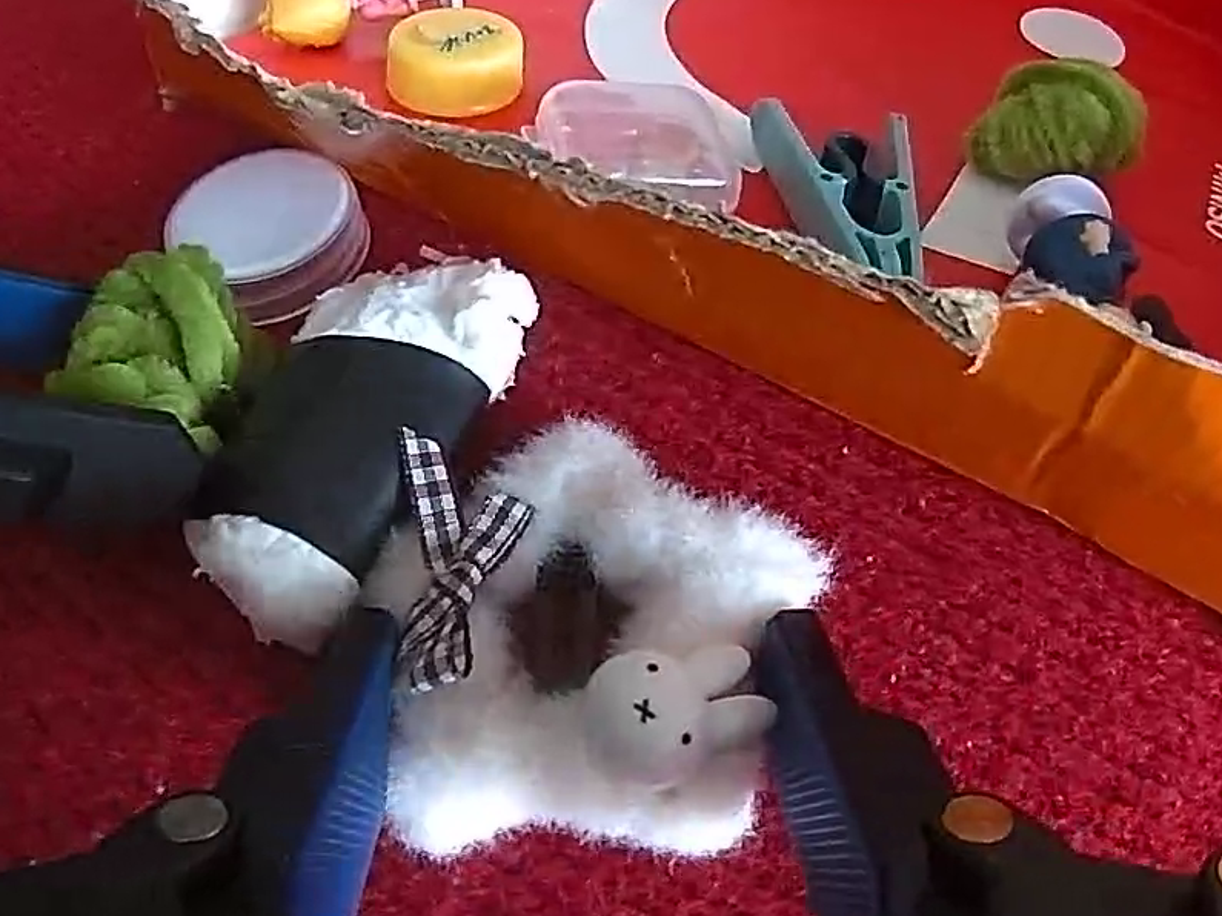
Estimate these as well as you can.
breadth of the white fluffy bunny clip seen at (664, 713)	19 mm
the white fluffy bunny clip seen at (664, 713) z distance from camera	103 mm
